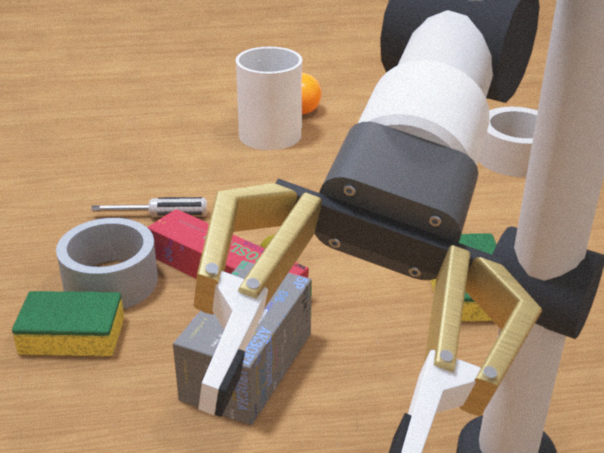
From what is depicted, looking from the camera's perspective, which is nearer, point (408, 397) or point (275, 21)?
point (408, 397)

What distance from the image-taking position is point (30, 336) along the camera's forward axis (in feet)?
2.521

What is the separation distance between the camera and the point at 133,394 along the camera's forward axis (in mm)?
742

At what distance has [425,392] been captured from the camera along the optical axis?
0.887ft

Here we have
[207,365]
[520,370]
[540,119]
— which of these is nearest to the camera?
[540,119]

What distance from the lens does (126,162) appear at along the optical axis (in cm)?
108.0

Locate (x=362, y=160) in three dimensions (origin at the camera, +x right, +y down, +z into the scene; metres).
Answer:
(0.023, -0.025, 0.325)

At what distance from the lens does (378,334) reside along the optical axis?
0.810 metres

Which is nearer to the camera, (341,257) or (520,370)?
(520,370)

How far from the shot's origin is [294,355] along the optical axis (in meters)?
0.777

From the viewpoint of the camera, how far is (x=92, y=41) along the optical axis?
141.8cm

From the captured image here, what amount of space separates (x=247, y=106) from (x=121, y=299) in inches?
14.06

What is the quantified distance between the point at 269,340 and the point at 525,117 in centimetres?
56.4

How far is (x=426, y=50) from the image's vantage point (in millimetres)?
385

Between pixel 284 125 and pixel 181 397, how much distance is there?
18.34 inches

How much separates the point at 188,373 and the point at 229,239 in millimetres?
426

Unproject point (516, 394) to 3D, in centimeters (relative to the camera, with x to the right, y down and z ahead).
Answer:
(15.0, 11.8, 59.2)
